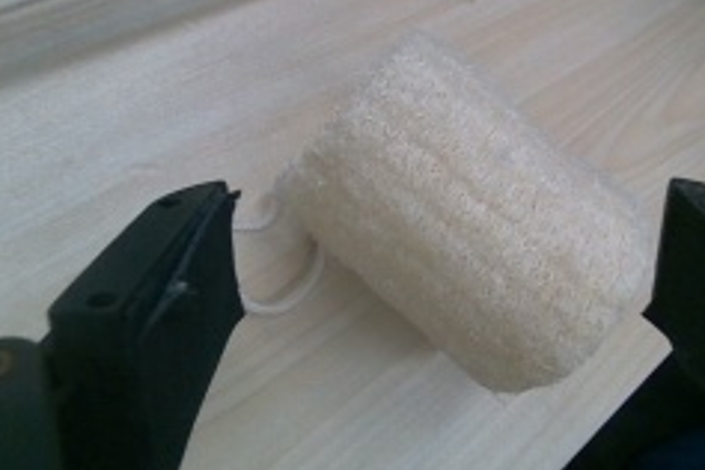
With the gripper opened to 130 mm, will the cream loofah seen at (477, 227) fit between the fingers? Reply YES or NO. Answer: YES
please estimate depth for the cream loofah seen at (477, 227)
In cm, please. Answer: 14.4 cm
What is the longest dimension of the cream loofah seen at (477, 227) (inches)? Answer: 3.1 in
